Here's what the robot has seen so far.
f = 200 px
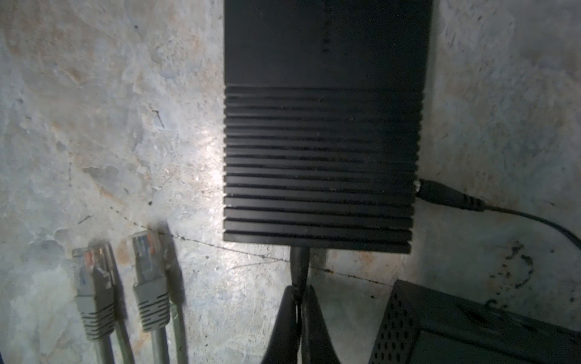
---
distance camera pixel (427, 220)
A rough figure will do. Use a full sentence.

Seen from the camera, pixel (427, 220) lies at a depth of 9 centimetres.

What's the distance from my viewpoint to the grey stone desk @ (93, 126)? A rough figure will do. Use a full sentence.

The grey stone desk @ (93, 126) lies at roughly 10 centimetres from the camera.

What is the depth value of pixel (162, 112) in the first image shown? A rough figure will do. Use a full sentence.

Pixel (162, 112) in the first image shown lies at roughly 10 centimetres from the camera.

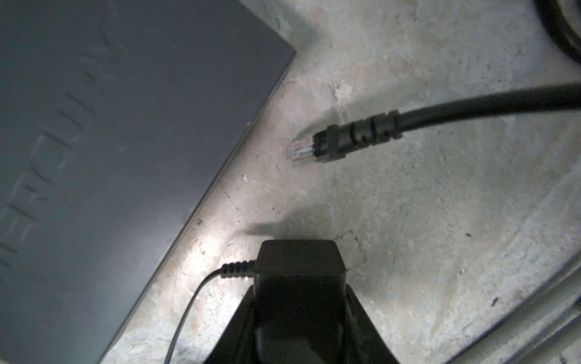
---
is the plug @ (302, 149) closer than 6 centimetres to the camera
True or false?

false

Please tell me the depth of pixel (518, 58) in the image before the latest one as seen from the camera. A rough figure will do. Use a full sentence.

Along the camera's viewing axis, pixel (518, 58) in the image before the latest one is 8 centimetres out.

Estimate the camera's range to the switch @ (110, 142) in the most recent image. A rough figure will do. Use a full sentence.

Seen from the camera, the switch @ (110, 142) in the most recent image lies at a depth of 7 centimetres.

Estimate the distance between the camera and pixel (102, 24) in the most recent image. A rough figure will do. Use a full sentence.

The camera's distance to pixel (102, 24) in the most recent image comes out to 6 centimetres.

